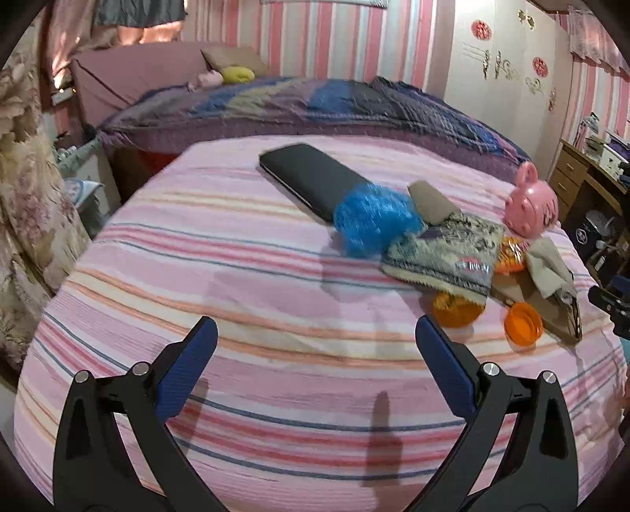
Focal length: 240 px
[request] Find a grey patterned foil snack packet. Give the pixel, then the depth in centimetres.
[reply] (445,254), 16.6 cm
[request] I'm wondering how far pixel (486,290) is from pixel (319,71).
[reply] 274.1 cm
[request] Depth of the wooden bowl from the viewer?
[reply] I can't tell, because I don't see any wooden bowl.
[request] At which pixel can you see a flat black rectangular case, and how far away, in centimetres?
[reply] (311,179), 25.9 cm
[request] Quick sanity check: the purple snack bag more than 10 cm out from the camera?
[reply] The camera can't see the purple snack bag from here.
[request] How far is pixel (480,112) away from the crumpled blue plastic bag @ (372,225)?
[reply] 234.2 cm
